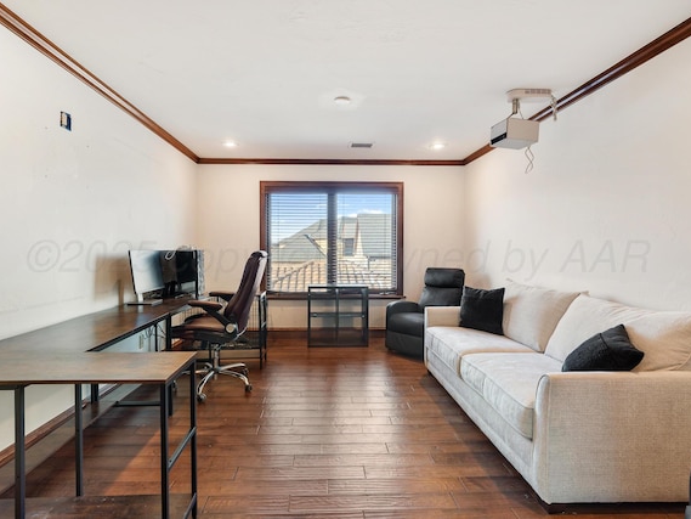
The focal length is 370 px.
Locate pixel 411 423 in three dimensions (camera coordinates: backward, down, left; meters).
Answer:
(-2.72, 1.19, -0.47)

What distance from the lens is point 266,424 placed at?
2680mm

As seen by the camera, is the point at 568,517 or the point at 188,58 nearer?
the point at 568,517

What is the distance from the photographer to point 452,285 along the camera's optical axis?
487cm

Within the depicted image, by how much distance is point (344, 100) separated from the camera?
3221mm

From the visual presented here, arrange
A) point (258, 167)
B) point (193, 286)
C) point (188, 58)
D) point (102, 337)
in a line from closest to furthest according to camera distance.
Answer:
point (102, 337) → point (188, 58) → point (193, 286) → point (258, 167)

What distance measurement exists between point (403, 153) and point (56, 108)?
12.5 feet

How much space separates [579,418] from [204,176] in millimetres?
5076

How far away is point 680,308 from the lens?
2.27 metres

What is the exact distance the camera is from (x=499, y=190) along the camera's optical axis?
447 centimetres

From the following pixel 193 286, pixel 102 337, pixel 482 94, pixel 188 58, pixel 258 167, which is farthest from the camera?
pixel 258 167

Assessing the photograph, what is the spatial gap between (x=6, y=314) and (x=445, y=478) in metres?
2.62

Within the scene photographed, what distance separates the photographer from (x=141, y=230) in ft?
11.9

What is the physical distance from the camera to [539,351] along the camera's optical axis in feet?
9.56

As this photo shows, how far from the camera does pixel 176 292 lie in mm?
3873

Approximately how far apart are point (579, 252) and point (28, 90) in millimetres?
4069

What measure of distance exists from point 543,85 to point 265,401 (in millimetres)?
3377

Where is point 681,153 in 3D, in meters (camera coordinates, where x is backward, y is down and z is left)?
(-2.25, -0.62, -1.98)

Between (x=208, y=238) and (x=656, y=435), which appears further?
(x=208, y=238)

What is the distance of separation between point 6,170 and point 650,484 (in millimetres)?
3707

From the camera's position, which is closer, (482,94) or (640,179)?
(640,179)

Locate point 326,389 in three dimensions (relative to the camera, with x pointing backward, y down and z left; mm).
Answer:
(-3345, 1165, 176)

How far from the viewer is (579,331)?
2.54 m
